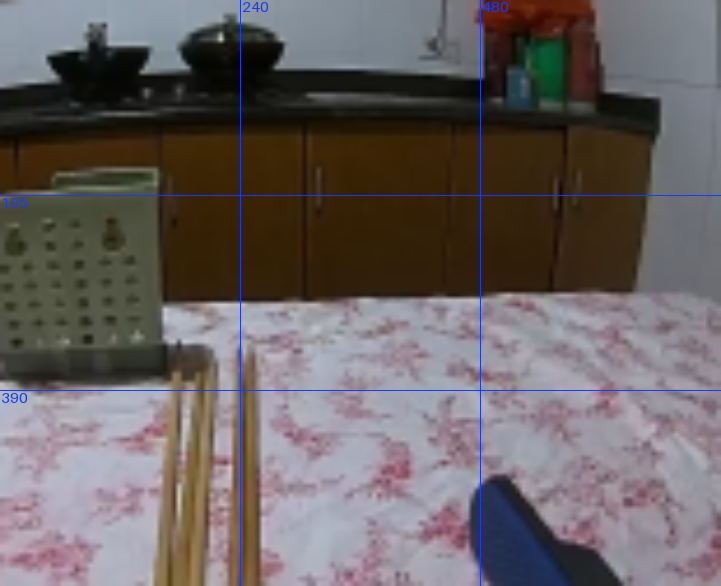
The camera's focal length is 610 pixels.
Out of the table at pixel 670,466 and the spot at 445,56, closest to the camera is the table at pixel 670,466.
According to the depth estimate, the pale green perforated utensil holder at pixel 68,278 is 0.38 meters from the camera.
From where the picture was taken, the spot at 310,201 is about 1.59 meters away.
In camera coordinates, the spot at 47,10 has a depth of 1.70 meters.
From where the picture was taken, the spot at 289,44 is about 1.96 meters away.
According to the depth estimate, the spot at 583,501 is 0.32 meters from the camera.
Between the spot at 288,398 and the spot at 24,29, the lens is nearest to the spot at 288,398.
